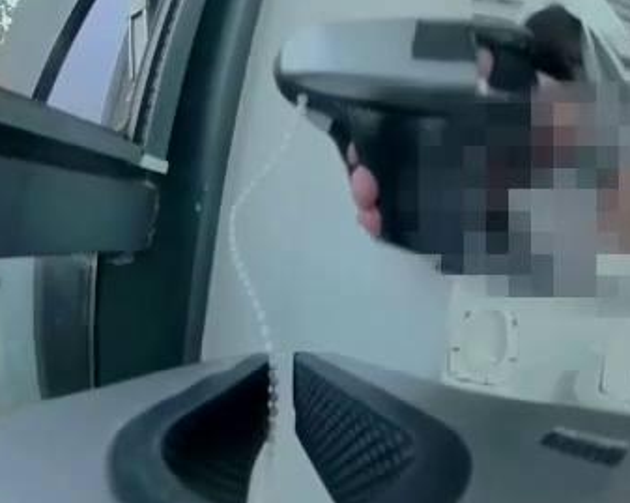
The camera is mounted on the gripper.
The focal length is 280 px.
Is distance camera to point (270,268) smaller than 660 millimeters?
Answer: Yes
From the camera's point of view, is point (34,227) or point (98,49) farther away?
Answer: Point (98,49)
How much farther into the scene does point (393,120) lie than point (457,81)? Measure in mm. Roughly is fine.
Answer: 41 millimeters
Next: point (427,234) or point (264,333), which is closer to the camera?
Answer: Point (427,234)
